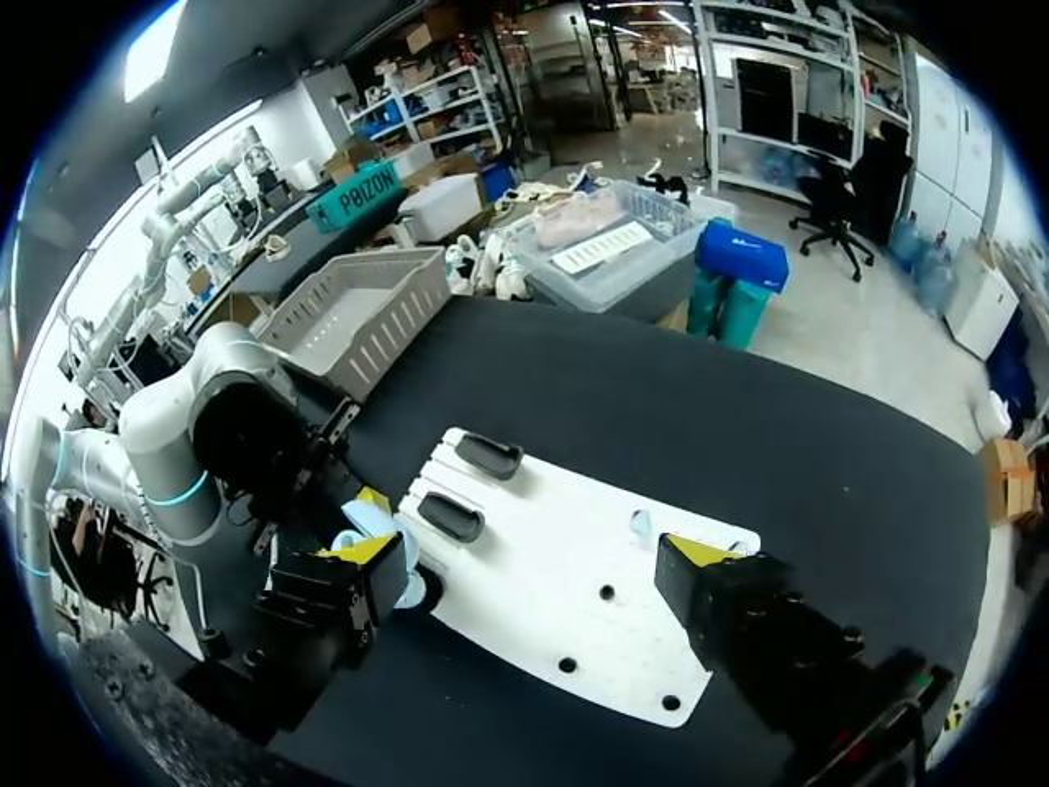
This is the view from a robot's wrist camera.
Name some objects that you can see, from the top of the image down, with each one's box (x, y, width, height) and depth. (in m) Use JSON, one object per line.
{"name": "cardboard box", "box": [325, 134, 57, 50], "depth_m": 2.270}
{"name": "teal box", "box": [307, 161, 96, 72], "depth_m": 1.064}
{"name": "white plastic bin", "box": [400, 174, 82, 69], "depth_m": 1.402}
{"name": "clear plastic storage box", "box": [505, 180, 201, 141], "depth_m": 0.649}
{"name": "blue box", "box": [697, 223, 93, 70], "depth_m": 0.938}
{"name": "gray plastic basket", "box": [259, 248, 192, 155], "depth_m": 0.549}
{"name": "teal trash bin", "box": [687, 267, 39, 69], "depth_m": 1.139}
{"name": "teal trash bin", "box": [720, 280, 52, 69], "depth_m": 0.992}
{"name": "white plastic board", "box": [397, 428, 364, 300], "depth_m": 0.231}

